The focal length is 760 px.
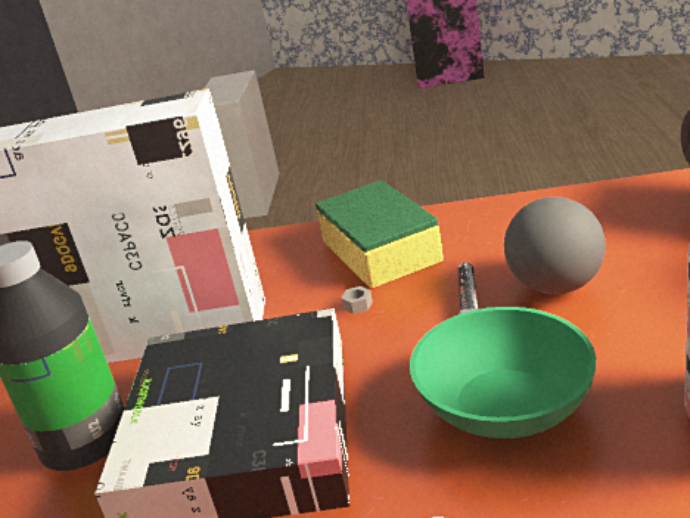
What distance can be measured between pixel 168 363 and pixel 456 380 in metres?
0.180

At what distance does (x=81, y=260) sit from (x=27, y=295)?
0.315 ft

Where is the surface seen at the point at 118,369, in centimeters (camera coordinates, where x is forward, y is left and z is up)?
(54.8, 16.4, -8.0)

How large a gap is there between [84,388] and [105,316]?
98 mm

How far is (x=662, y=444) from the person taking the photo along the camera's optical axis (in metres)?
0.403

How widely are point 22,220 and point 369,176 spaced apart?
89.22 inches

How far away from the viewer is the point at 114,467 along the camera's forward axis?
0.406 meters

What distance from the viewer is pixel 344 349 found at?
1.714 feet

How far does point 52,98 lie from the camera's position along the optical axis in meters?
1.894

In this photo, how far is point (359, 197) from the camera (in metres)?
0.639

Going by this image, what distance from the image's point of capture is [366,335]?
531 millimetres

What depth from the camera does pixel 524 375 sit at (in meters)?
0.461

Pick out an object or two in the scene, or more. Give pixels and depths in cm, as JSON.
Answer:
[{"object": "ball", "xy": [555, 245], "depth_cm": 49.5}, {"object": "nut", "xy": [357, 300], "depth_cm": 55.4}]

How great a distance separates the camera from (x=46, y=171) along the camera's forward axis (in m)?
0.482

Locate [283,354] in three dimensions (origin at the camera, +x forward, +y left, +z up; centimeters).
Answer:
(46.8, 3.8, -5.9)
